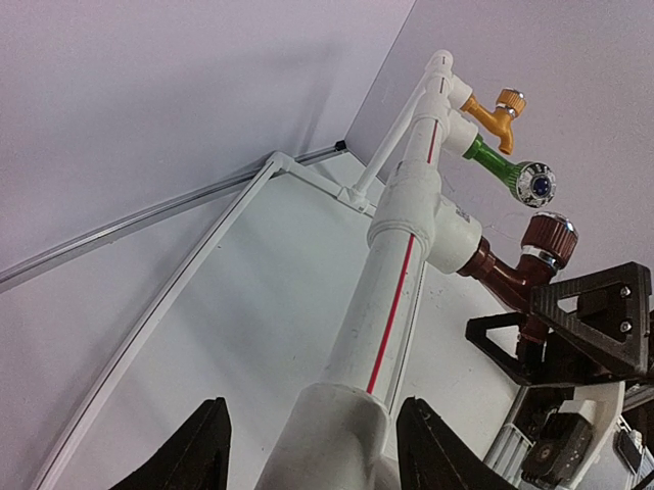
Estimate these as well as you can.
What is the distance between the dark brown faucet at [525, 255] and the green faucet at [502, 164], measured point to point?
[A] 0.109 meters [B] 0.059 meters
A
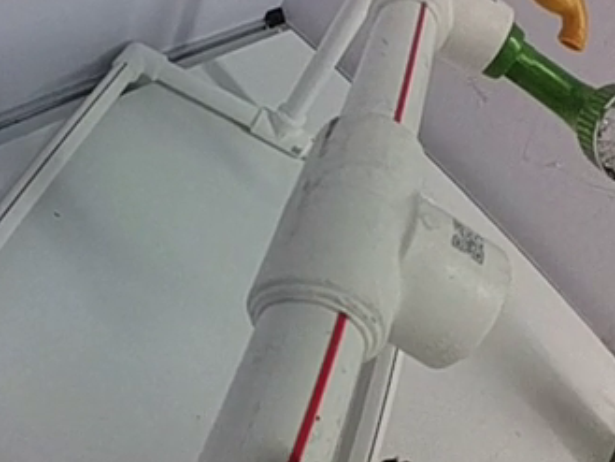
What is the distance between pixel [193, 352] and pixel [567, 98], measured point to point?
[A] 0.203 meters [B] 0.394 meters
B
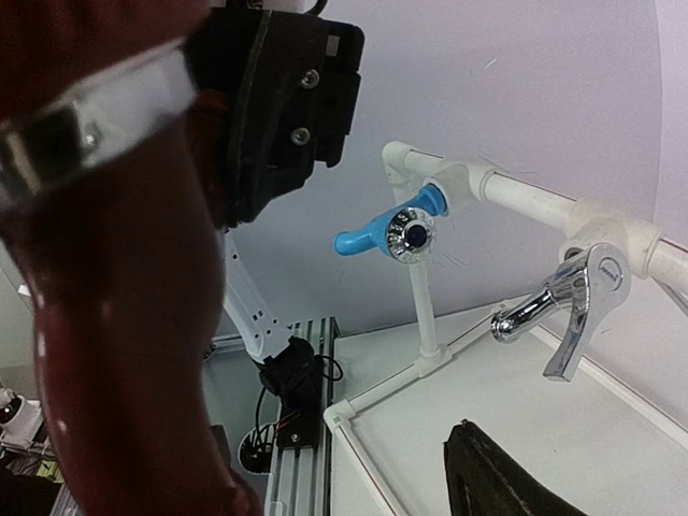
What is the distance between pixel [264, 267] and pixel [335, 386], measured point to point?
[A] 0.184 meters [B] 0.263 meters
B
